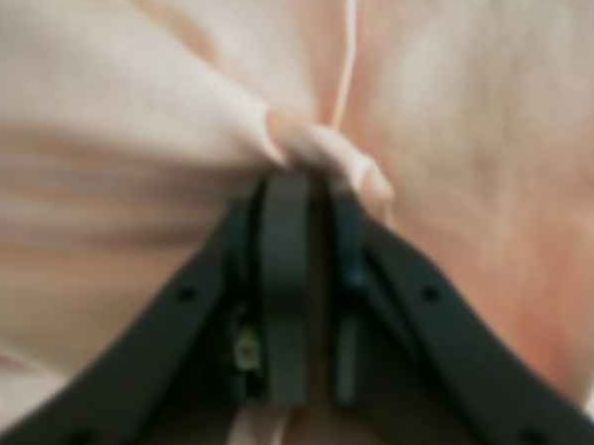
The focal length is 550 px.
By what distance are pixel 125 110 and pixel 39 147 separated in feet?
0.073

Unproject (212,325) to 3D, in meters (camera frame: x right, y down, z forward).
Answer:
(-0.012, 0.015, 0.080)

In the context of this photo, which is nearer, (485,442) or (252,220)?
(485,442)

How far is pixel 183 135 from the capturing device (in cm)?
11.2

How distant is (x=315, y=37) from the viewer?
0.114 meters

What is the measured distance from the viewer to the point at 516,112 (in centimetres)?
11.0

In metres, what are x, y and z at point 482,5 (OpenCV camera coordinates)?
(0.037, -0.043, 0.110)

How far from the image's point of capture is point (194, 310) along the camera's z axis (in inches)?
3.14

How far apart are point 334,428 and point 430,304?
3.8 centimetres

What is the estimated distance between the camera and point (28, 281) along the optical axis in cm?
12.1

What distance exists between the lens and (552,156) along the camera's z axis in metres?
0.110

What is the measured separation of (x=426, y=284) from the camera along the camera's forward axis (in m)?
0.084

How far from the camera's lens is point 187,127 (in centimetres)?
11.1

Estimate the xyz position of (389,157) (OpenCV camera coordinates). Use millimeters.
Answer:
(19, -13, 114)

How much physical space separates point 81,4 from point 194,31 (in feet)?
0.074

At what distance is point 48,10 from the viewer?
112mm

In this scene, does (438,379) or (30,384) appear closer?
(438,379)

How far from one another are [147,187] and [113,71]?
0.96 inches

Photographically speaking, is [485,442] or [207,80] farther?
[207,80]

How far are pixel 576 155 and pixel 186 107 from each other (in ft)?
0.259

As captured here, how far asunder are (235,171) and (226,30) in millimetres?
29
